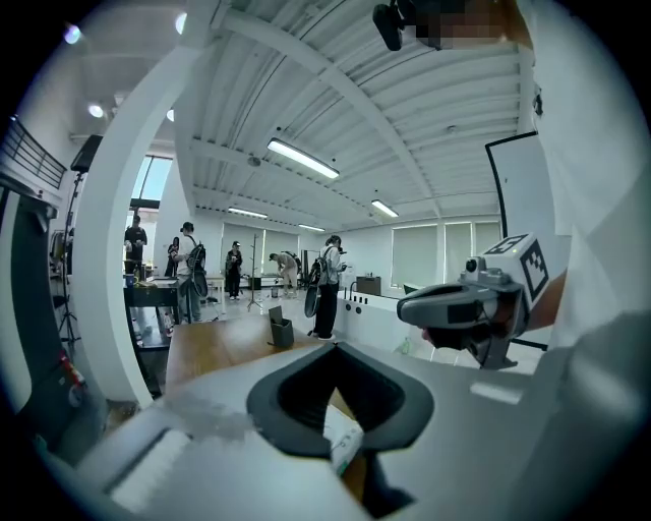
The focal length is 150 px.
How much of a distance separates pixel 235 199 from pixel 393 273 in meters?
5.283

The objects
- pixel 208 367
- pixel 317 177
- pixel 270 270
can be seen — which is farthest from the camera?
pixel 270 270

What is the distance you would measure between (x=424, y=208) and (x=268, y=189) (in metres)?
4.166

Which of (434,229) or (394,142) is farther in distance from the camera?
(434,229)

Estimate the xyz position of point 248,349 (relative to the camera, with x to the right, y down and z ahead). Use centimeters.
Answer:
(-32.1, 34.4, 53.0)

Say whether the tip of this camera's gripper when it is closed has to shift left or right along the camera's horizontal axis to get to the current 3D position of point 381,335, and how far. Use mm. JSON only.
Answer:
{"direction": "right", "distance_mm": 716}

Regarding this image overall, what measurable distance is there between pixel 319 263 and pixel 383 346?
144.9 centimetres

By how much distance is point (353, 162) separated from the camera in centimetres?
232.7

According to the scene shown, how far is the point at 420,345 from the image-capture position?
190.7 cm

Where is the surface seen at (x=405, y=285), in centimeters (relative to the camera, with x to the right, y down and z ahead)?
(217.7, 61.5, 409.9)

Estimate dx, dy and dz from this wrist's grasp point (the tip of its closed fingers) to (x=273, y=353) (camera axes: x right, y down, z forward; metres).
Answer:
(-0.225, 0.297, 0.421)

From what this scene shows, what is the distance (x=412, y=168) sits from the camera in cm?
202.0

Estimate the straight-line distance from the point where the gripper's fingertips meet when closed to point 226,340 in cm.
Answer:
70.7

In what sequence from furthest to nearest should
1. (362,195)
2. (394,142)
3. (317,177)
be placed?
(362,195), (317,177), (394,142)

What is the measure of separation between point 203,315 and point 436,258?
5830mm

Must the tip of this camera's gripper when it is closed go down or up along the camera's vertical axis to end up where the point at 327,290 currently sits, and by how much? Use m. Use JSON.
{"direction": "down", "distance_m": 0.303}

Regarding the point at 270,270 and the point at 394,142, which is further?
the point at 270,270

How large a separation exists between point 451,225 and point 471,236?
64.3 cm

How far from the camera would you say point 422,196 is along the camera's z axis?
3.154m

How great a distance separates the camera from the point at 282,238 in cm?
494.0

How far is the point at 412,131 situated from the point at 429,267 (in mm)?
3620

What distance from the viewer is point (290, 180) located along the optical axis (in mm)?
2676

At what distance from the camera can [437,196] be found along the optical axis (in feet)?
9.404

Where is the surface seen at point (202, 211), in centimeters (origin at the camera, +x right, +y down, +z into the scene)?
(-433.0, -182.0, 427.8)

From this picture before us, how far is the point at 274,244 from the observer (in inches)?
192.79

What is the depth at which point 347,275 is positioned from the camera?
5701 mm

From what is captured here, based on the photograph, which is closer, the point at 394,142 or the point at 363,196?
the point at 394,142
